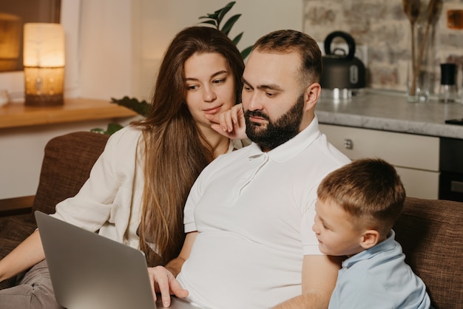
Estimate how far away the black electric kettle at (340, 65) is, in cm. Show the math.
Endpoints: (340, 30), (340, 89)
True size ≈ 28.6 cm
Size in the image = 89 - 30 = 59 px
Focal length ≈ 740 px
Depth = focal length × true size / size in the image = 740 × 28.6 / 59 = 358.7 cm
